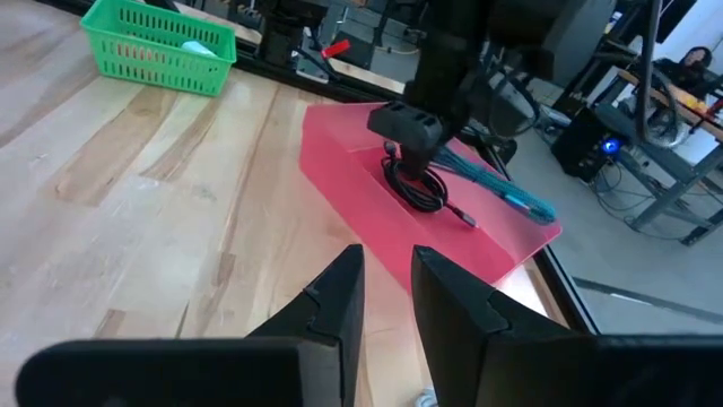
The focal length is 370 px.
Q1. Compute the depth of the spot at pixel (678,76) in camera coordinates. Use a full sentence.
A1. Looking through the camera, the spot at pixel (678,76) is about 292.2 cm away.

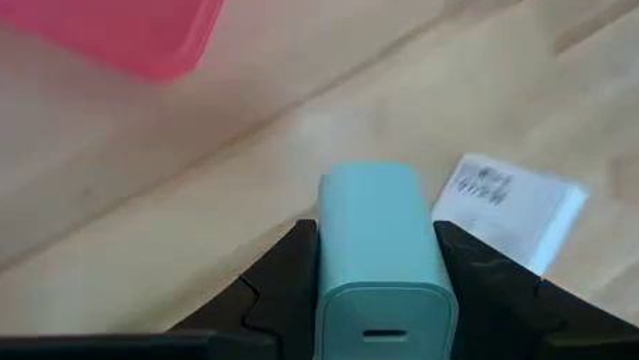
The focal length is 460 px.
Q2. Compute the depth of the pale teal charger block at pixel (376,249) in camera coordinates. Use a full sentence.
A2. Looking through the camera, the pale teal charger block at pixel (376,249) is about 8.4 cm away.

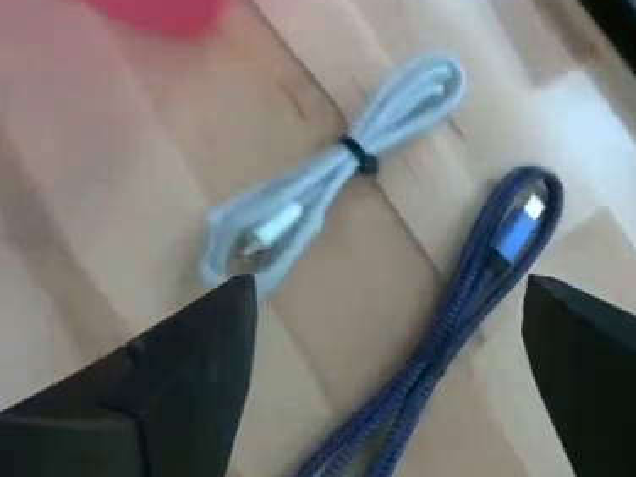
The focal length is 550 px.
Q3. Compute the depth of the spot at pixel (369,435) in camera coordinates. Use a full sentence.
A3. Looking through the camera, the spot at pixel (369,435) is about 16.9 cm away.

